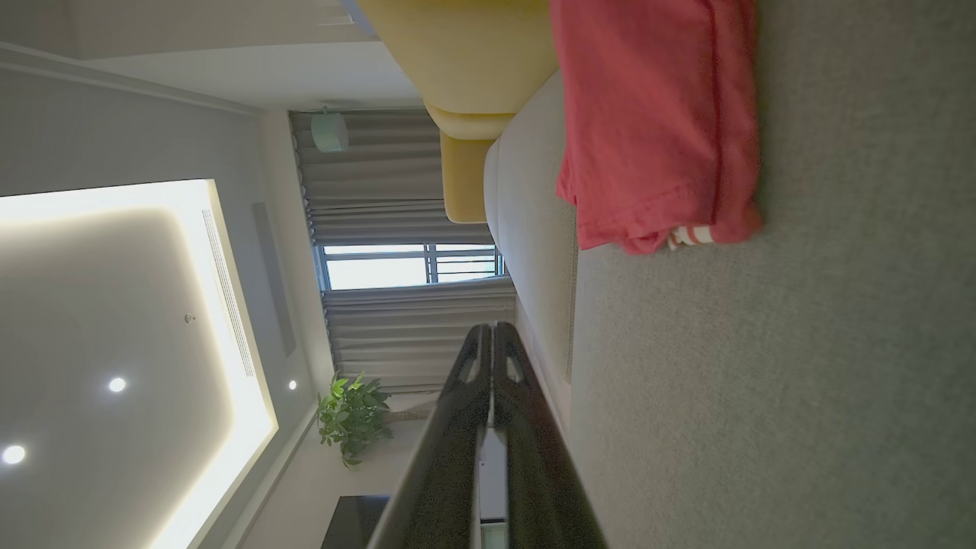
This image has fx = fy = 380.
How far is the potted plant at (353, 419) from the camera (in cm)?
340.9
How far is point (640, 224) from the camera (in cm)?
18.1
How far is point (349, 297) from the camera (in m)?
3.98
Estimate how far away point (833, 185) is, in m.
0.11
